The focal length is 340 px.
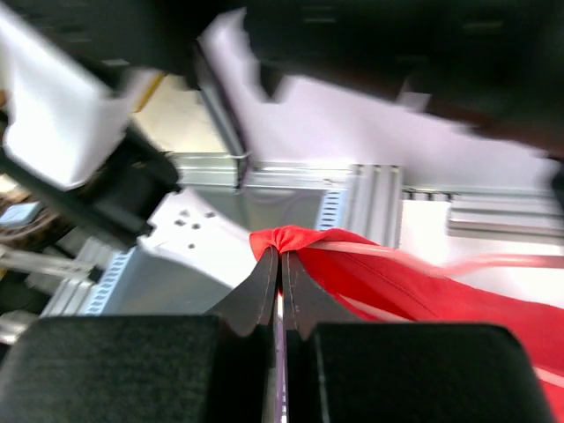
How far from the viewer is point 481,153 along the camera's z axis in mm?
517

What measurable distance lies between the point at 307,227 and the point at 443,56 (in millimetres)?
499

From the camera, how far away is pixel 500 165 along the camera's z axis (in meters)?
0.53

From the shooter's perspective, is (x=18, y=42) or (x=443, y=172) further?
(x=443, y=172)

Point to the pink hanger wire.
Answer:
[493,263]

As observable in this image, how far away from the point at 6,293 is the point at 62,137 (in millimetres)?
628

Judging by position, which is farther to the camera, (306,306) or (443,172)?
(443,172)

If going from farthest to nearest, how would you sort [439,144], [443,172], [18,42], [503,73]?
[443,172] > [439,144] > [18,42] > [503,73]

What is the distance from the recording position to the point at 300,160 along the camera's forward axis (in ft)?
2.11

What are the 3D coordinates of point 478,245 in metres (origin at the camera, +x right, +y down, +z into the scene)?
(0.279, 0.042, 0.485)

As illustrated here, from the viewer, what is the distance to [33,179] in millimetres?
247

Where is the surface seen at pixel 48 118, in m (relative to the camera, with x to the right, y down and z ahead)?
(-0.135, -0.056, 0.197)

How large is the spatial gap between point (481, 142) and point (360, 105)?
0.608 feet

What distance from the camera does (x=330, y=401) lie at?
0.098ft

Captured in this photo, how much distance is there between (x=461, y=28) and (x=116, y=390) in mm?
86

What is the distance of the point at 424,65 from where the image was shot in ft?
0.27

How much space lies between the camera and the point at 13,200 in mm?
974

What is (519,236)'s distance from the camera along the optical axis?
18.75 inches
